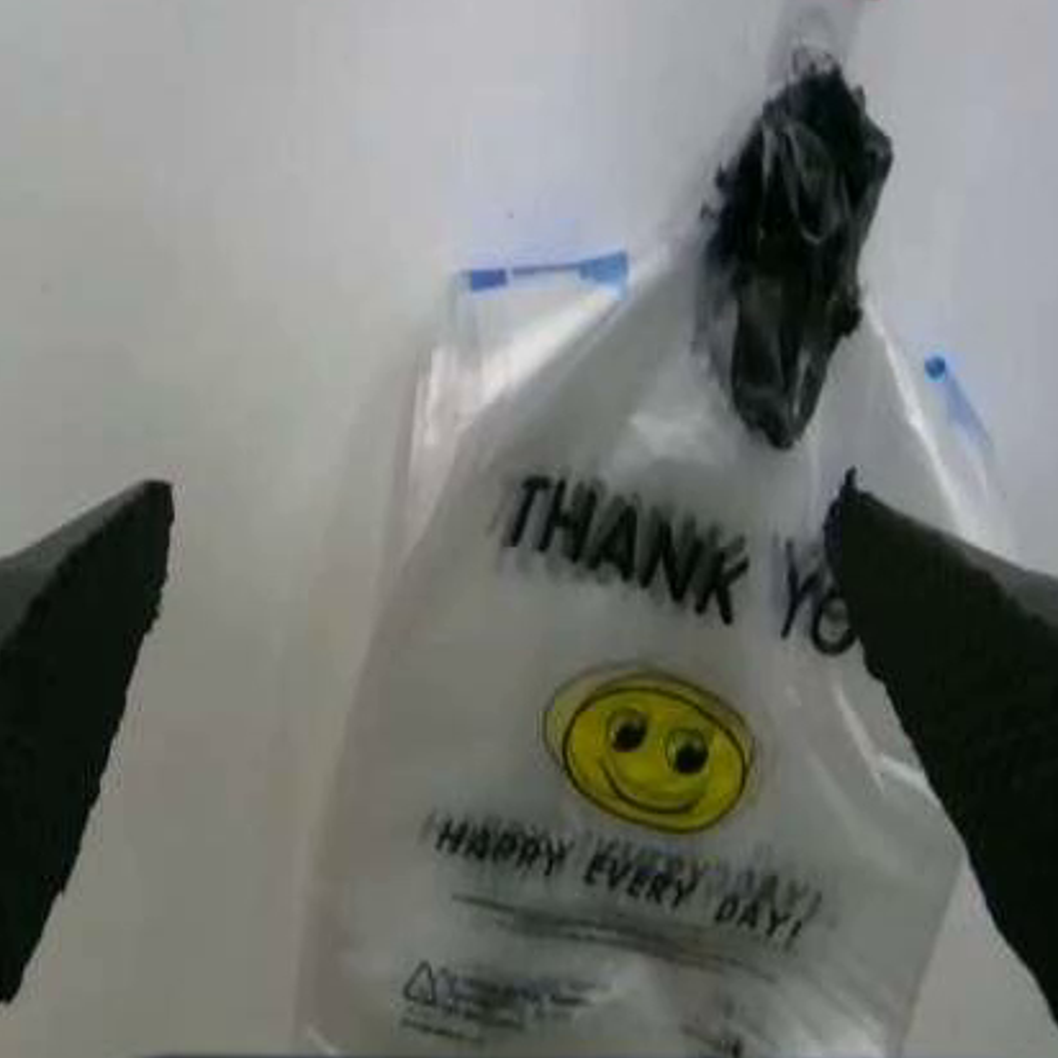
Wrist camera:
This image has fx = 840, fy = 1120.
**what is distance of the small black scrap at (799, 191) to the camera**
14.7 inches

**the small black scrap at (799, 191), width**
2.8 inches

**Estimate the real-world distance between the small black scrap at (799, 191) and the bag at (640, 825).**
10.1 inches

